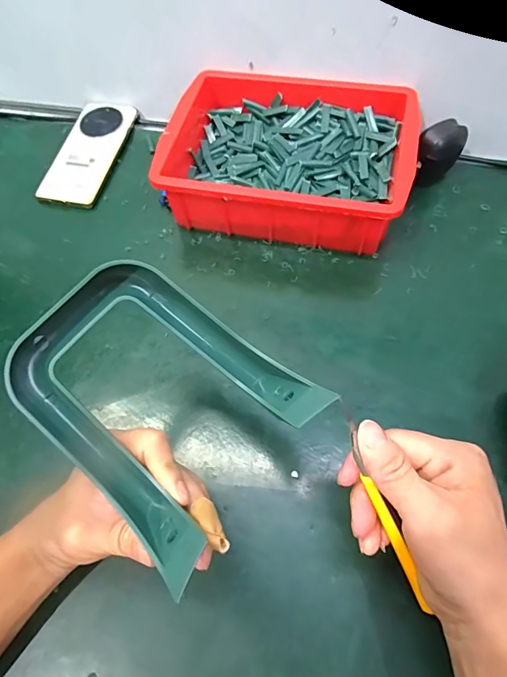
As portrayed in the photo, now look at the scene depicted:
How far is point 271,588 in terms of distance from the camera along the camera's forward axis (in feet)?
0.940

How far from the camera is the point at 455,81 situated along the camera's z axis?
492mm

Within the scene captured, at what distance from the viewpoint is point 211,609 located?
28.4cm

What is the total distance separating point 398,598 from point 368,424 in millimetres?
152

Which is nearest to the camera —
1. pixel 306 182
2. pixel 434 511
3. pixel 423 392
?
pixel 434 511

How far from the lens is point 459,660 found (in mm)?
217

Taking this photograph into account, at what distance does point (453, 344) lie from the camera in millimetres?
365

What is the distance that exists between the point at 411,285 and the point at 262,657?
0.331 meters

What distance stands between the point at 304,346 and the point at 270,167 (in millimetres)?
213

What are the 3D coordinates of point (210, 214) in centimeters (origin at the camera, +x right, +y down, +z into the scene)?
(-4.4, -12.6, 41.0)

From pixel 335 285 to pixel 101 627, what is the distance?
0.344 m

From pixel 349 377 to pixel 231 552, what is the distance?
0.569ft

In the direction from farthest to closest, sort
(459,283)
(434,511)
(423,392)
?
(459,283) → (423,392) → (434,511)

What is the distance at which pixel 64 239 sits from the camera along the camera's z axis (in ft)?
1.498

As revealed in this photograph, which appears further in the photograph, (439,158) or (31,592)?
(439,158)

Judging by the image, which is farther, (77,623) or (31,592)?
(77,623)

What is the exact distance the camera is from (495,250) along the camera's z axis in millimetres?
409

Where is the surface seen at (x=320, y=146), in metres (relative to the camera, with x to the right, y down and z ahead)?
(0.074, -0.214, 0.447)

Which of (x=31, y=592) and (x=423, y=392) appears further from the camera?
(x=423, y=392)

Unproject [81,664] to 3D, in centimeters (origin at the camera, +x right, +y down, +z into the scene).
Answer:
(-12.0, 22.7, 28.0)

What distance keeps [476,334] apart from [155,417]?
29.9 cm

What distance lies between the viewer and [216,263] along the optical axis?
0.428m

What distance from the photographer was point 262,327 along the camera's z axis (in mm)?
387
